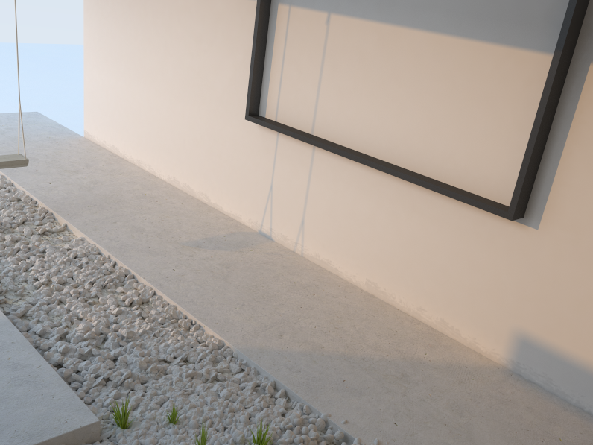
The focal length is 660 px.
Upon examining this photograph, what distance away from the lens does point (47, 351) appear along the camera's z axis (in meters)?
2.83

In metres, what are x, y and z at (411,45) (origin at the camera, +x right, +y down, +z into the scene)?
(0.58, -0.89, 3.43)

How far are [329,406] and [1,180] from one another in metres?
3.34

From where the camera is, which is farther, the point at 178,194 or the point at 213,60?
the point at 178,194

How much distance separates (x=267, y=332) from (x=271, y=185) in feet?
4.45

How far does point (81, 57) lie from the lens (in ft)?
49.3

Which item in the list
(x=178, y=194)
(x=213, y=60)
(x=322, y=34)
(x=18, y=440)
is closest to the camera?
(x=18, y=440)

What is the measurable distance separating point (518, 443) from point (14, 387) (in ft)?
6.79

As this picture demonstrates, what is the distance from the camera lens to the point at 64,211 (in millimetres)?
4456

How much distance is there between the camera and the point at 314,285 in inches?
153

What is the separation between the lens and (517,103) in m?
3.07

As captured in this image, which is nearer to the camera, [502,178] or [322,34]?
[502,178]

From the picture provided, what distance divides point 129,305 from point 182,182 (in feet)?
6.12

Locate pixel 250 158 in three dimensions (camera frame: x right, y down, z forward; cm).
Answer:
(-31, -43, 452)

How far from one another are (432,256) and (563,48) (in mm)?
1204

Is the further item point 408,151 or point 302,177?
point 302,177

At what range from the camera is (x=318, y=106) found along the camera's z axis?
3.96 meters

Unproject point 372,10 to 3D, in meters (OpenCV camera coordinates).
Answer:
(0.40, -1.10, 3.58)

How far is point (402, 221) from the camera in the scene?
3.65m

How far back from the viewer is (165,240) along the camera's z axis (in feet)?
13.9

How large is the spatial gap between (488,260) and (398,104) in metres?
0.94

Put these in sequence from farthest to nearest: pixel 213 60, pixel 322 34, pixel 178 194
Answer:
pixel 178 194 → pixel 213 60 → pixel 322 34

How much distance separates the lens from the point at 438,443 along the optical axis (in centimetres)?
265
